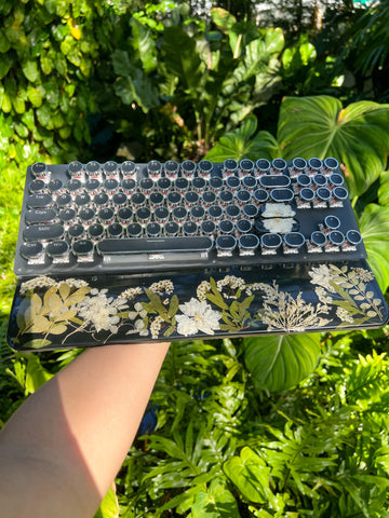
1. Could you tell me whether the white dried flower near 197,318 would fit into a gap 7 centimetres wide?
yes
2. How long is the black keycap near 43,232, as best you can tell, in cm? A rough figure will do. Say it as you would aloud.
four centimetres
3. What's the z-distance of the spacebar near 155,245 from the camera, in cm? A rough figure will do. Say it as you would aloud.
fifty-three centimetres
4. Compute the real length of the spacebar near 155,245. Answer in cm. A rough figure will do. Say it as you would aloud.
twelve centimetres
